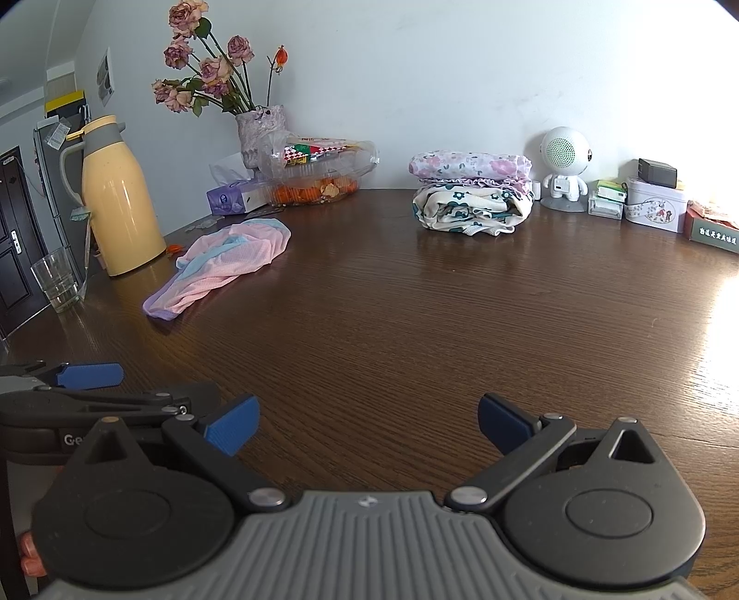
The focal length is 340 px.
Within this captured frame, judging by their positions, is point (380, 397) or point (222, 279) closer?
point (380, 397)

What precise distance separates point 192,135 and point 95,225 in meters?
0.806

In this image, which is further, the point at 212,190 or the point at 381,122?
the point at 212,190

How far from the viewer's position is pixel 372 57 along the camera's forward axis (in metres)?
0.578

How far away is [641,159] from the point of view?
377 millimetres

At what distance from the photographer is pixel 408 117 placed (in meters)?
0.615

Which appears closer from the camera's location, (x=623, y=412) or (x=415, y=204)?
(x=623, y=412)

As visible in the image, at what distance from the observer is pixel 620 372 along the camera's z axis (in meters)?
0.182

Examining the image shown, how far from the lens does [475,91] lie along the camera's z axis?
51.1 cm

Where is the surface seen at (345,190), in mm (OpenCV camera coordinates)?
(-46, -253, 693)

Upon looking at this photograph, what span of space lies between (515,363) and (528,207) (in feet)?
0.832

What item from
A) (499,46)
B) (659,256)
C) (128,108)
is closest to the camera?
(659,256)

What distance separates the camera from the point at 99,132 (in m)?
0.437

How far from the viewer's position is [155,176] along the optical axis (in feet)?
4.812

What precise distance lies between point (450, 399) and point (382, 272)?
7.51 inches

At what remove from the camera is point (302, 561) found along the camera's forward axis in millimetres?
38

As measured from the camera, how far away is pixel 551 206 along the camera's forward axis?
476 mm

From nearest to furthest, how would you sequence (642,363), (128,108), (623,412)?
(623,412), (642,363), (128,108)

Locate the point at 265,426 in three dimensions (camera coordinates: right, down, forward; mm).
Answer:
(-62, 70, 198)

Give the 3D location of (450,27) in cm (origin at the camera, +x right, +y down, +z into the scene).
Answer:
(15.1, -52.2, 46.0)

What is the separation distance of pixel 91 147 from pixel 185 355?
526 millimetres

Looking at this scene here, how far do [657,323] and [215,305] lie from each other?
1.409ft
